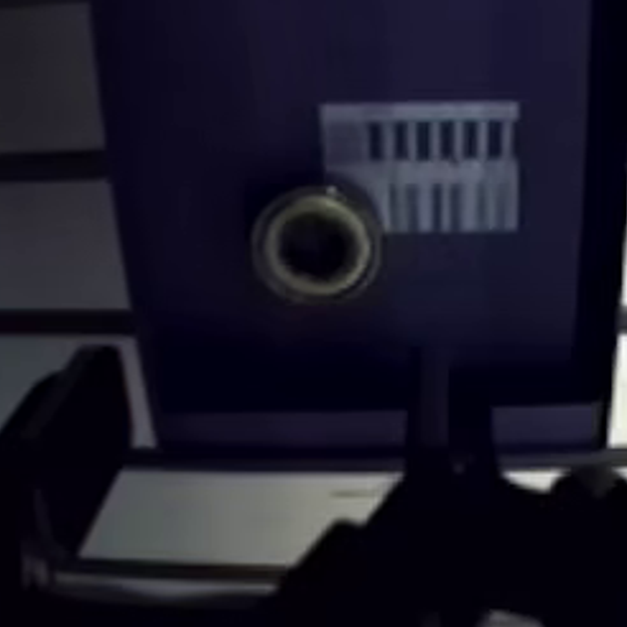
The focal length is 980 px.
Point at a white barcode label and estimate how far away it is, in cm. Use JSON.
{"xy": [426, 154], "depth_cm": 25.1}
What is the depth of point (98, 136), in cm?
25.2
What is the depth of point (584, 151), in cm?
25.0
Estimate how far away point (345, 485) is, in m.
0.307
